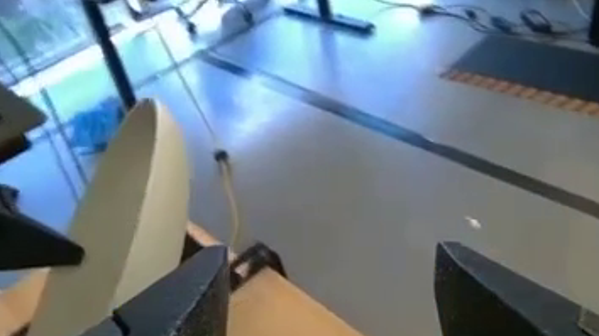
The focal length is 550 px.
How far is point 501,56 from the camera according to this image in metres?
2.818

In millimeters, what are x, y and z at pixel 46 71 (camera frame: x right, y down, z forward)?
(-1655, -632, 3528)

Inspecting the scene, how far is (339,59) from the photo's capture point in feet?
10.211

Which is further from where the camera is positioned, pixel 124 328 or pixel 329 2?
pixel 329 2

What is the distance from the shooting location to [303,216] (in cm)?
210.8

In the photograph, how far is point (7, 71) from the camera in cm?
342.7

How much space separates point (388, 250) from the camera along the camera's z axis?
6.216ft

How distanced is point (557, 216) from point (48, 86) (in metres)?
2.944

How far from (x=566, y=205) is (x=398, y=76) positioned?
1.172 meters

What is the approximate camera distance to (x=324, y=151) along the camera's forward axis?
7.984 ft

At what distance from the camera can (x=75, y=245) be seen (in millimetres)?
345

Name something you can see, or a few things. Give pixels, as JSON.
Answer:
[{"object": "white-grey plate", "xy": [127, 233]}]

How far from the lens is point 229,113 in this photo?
2.845 meters

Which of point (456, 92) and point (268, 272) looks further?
point (456, 92)

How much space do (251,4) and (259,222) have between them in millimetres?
2258

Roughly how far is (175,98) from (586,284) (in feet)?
7.322

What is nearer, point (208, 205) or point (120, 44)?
point (208, 205)

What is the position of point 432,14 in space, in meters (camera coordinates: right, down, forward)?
(0.800, -0.931, 3.350)
